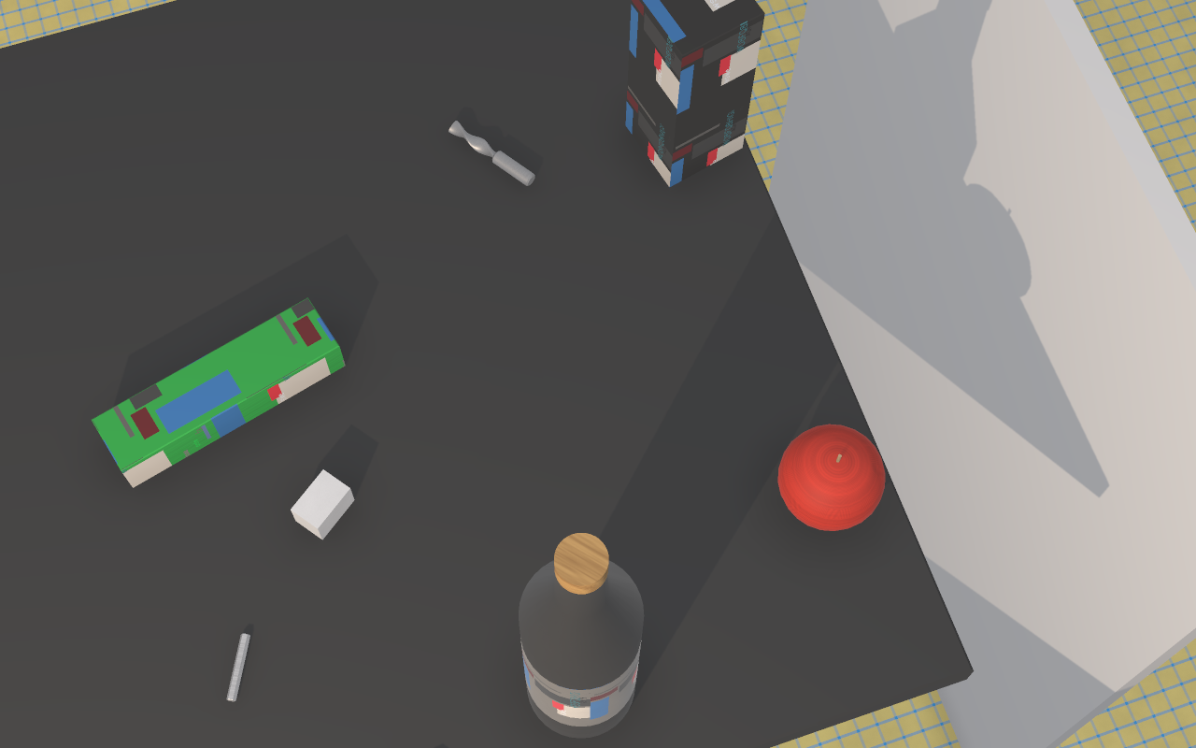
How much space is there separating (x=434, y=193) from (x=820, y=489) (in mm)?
393

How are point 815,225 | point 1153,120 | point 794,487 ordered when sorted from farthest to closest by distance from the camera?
point 1153,120 > point 815,225 > point 794,487

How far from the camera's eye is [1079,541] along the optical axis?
1.545 m

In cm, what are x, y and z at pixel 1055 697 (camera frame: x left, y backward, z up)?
(-44.4, -173.0, -31.3)

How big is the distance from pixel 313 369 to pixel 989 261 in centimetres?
60.7

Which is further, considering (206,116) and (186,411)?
(206,116)

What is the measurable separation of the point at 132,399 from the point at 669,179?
0.440 m

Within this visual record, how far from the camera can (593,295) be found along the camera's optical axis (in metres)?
1.365

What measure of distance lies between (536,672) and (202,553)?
310mm

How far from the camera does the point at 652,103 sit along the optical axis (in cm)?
133.5

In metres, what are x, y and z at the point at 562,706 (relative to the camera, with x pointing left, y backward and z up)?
(0.023, -1.147, -0.214)

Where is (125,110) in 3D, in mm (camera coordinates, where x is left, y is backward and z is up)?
(377, -1424, 210)

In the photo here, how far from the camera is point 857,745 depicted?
83.16 inches

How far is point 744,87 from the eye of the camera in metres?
1.324

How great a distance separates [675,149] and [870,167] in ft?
1.612

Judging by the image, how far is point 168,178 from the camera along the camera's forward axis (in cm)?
140.1

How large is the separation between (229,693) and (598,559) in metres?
0.389

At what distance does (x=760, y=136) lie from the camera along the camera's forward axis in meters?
2.432

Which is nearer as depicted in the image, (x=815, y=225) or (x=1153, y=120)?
(x=815, y=225)

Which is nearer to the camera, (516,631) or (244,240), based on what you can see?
(516,631)

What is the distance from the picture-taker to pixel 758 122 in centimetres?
244.0

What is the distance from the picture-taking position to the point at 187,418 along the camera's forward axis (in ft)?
4.206

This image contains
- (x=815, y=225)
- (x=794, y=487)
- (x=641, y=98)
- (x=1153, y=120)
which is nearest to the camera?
(x=794, y=487)
